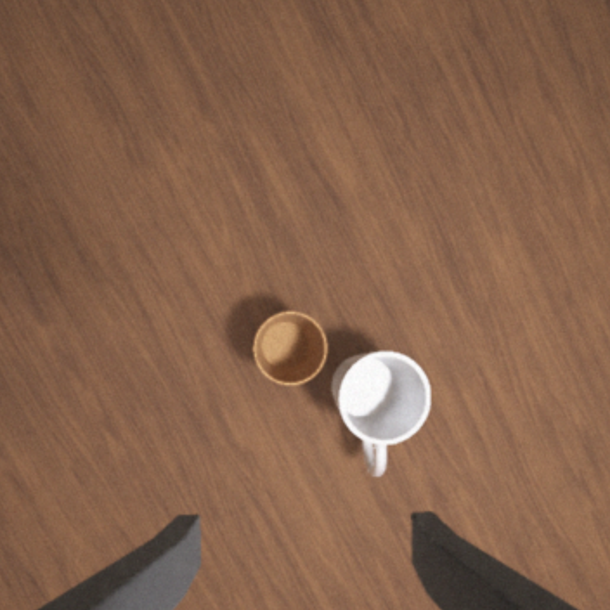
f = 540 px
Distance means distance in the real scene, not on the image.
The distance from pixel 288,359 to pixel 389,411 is 106 mm.
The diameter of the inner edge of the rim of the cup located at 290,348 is 57 mm.
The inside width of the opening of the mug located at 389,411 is 69 mm.
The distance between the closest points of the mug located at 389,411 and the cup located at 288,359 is 19 mm.
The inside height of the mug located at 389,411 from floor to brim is 79 mm.
